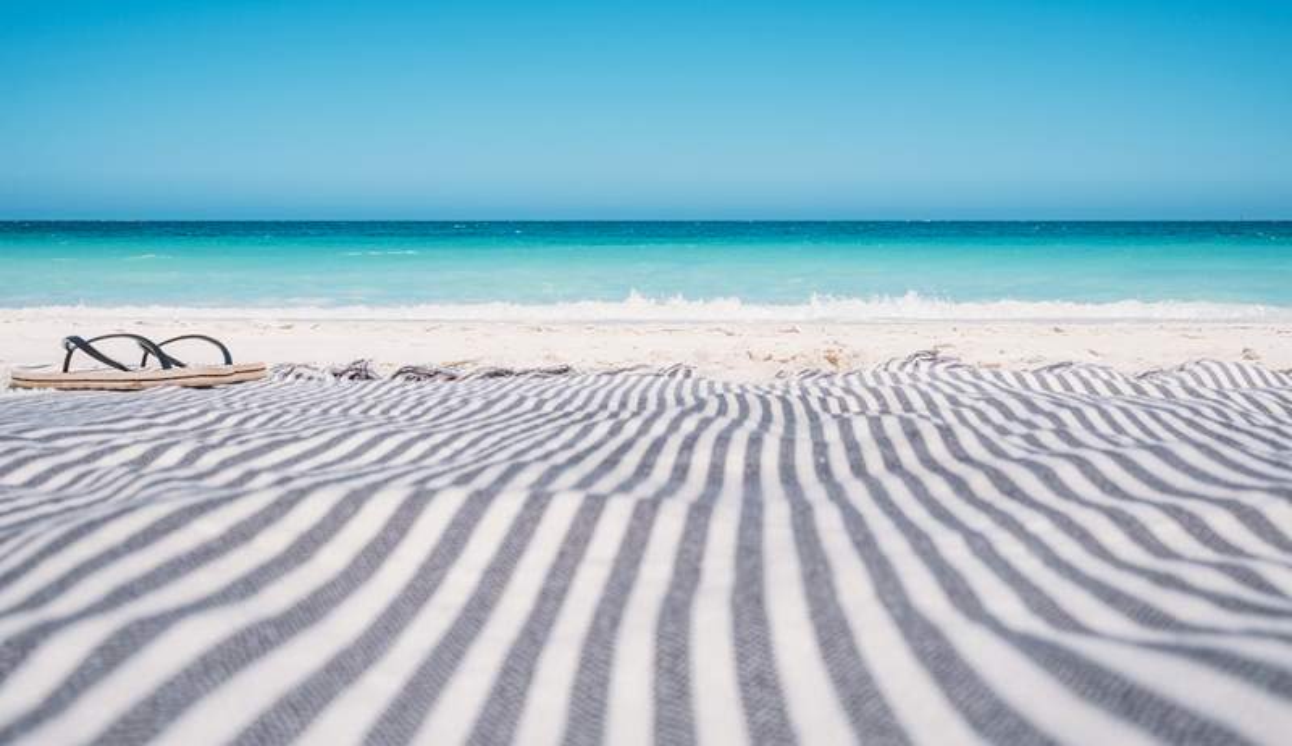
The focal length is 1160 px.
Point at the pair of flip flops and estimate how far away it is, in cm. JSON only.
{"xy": [139, 373], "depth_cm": 115.7}
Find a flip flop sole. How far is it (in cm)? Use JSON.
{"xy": [139, 377], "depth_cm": 114.8}
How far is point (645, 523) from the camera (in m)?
0.567
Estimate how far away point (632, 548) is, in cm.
55.3
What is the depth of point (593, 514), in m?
0.571
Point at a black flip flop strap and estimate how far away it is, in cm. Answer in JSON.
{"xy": [109, 360], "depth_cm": 116.9}
